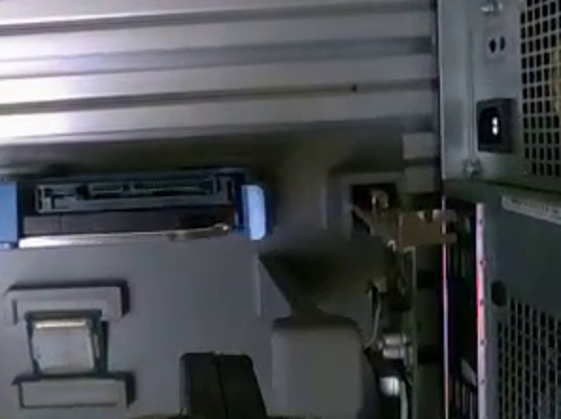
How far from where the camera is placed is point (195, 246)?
371mm

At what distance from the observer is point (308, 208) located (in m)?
0.378

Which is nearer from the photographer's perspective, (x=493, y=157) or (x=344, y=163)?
(x=493, y=157)

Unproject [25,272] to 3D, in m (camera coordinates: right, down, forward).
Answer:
(-0.127, 0.032, 0.360)

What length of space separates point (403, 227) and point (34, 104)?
0.658 feet

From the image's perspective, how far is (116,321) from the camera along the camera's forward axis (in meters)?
0.370

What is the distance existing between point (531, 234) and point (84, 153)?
20.7cm

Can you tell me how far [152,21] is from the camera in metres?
0.365

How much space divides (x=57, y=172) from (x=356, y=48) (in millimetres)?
162

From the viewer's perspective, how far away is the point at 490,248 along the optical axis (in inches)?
13.01

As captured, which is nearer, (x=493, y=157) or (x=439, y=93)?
(x=493, y=157)

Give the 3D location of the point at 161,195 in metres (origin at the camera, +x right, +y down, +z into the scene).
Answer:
(-0.036, -0.004, 0.221)

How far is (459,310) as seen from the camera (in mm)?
363

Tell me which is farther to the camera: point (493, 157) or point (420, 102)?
point (420, 102)

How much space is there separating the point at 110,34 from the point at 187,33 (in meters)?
0.039

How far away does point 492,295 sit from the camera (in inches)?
13.04

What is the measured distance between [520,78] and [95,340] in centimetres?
22.6

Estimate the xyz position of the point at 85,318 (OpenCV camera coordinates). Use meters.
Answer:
(-0.095, 0.053, 0.357)

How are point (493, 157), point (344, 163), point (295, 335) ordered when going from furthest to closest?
point (344, 163) > point (493, 157) > point (295, 335)

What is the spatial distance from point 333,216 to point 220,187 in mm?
154

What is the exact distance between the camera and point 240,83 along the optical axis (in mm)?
374

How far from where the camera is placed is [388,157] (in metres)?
0.384

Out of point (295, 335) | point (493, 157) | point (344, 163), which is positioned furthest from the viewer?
point (344, 163)
